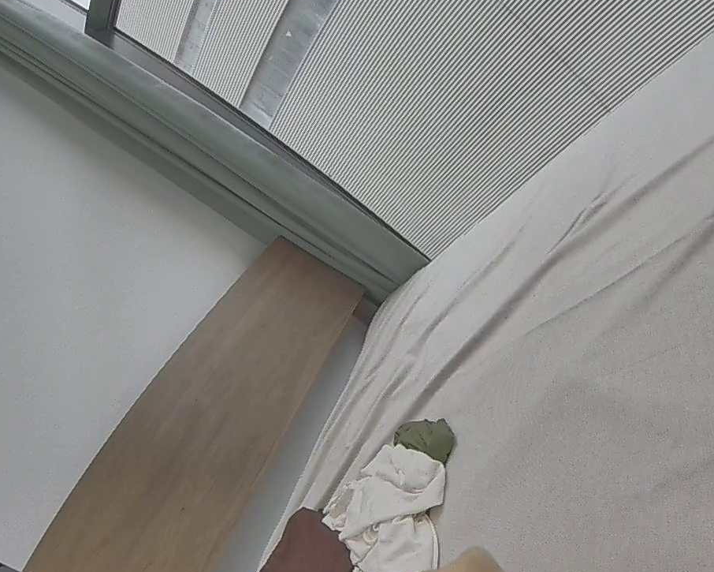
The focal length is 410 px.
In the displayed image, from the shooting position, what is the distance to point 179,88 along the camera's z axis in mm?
1419

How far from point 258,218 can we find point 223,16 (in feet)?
2.340

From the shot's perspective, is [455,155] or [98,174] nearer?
[455,155]

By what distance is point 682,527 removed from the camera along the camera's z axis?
0.644ft

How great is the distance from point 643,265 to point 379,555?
481 mm

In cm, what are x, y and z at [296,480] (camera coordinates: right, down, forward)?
(-18.3, 54.7, 108.2)

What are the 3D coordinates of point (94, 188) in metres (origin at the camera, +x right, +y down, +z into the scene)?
(-0.948, -0.379, 1.369)

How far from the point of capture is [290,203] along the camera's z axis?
4.618 feet

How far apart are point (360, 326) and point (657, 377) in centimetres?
132.5

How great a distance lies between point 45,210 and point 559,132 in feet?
5.348

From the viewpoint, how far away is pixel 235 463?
1001 mm

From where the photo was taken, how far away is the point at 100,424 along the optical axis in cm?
94.6

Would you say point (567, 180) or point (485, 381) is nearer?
point (485, 381)

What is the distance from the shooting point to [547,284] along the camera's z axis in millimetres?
603

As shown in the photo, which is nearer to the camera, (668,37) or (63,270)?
(668,37)

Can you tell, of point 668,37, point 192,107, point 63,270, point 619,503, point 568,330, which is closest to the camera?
point 619,503

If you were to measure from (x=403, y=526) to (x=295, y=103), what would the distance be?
1338mm

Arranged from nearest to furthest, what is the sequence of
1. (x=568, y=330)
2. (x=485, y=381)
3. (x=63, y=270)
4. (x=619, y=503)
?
(x=619, y=503)
(x=568, y=330)
(x=485, y=381)
(x=63, y=270)

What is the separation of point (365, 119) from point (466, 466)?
3.764 feet

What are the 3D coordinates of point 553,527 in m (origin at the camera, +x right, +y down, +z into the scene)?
(0.176, 0.211, 0.296)

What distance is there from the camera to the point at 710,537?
174 mm

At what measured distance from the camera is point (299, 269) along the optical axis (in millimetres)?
1505

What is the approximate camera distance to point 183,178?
1.527 metres
